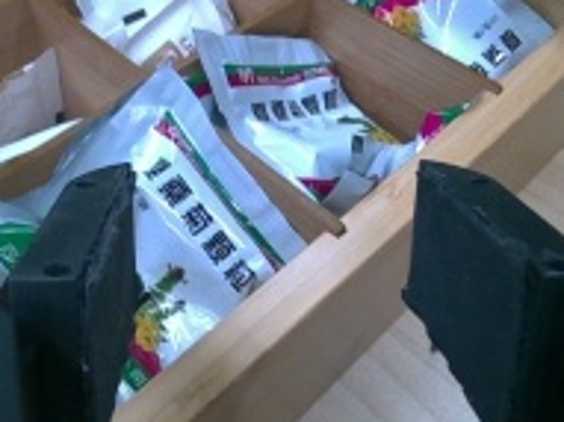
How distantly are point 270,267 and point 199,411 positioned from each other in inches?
1.87

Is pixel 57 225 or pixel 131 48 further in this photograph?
pixel 131 48

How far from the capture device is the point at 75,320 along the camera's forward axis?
2.75 inches

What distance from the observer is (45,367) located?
0.071m

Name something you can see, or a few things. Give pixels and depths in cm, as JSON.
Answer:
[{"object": "printed packet", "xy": [202, 202], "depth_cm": 16.4}, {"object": "box", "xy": [290, 323], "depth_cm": 14.1}]

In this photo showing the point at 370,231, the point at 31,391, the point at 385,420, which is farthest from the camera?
the point at 385,420

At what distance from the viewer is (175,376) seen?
0.132 m

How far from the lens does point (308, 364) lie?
17.2 centimetres

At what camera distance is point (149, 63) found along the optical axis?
214mm

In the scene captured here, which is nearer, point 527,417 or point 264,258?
point 527,417

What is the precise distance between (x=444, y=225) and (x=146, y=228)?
3.57 inches

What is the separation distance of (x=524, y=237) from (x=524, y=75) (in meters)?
0.128

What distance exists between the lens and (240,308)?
0.142 meters

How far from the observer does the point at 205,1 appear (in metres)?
0.237

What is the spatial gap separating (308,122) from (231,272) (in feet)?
0.198

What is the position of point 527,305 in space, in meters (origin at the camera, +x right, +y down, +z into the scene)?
(0.027, 0.010, 0.075)

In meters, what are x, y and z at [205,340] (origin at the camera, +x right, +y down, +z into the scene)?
(-0.017, 0.027, 0.137)

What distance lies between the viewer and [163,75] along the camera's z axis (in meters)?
0.168
